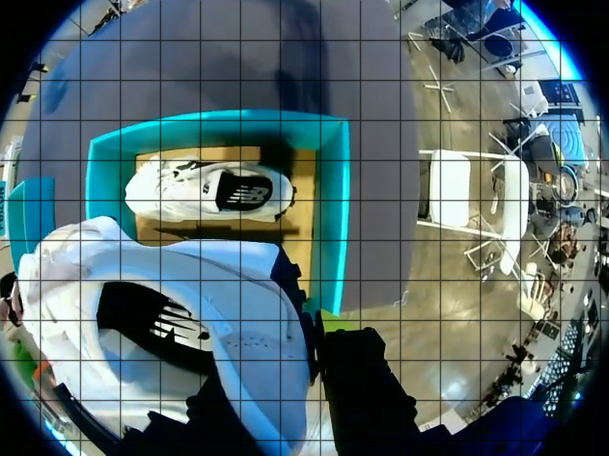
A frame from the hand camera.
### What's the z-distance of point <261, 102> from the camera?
0.319 m

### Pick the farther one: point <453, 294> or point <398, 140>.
Point <453, 294>

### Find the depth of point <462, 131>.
1.271 m

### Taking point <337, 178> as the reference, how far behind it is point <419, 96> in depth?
0.912 m

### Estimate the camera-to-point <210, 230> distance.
0.335 m

